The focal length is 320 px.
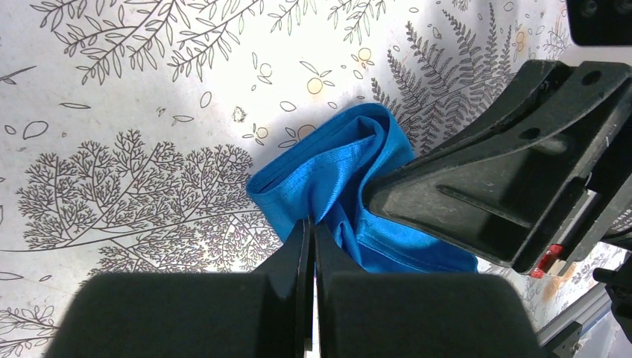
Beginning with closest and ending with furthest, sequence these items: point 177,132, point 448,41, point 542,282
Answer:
point 177,132 → point 448,41 → point 542,282

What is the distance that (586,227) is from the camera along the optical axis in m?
0.145

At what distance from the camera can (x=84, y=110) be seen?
0.382 feet

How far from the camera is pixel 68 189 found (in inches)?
4.76

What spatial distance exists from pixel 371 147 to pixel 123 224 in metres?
0.115

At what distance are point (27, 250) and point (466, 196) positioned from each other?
0.608 ft

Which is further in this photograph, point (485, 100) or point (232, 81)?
point (485, 100)

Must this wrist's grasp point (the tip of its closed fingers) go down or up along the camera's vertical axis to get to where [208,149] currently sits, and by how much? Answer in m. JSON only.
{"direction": "up", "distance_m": 0.033}

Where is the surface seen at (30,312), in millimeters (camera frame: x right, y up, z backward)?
(-114, -51, -126)

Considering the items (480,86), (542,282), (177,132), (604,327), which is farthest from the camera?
(604,327)

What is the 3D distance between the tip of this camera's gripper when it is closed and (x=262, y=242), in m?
0.037

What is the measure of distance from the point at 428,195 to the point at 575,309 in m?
0.486

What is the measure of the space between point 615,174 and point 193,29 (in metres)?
0.190

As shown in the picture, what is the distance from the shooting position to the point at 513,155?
150 mm

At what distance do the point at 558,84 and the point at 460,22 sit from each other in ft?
0.229

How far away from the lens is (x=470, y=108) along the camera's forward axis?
8.78 inches

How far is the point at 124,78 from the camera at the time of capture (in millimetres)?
120

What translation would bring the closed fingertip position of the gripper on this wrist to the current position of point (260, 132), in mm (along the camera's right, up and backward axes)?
(-25, 42, -3)

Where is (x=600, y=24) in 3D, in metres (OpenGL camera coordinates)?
(0.144, 0.080, -0.162)

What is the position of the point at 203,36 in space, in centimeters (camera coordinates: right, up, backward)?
(-4.6, 5.9, -12.9)

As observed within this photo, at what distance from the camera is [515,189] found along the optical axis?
0.514 feet

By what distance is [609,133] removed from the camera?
0.135m

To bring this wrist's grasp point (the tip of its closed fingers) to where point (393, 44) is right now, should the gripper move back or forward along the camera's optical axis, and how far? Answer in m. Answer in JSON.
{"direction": "forward", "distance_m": 0.026}

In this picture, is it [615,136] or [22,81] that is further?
[615,136]

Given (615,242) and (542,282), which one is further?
(542,282)

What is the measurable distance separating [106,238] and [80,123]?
0.156 feet

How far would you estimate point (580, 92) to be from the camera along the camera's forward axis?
138 mm
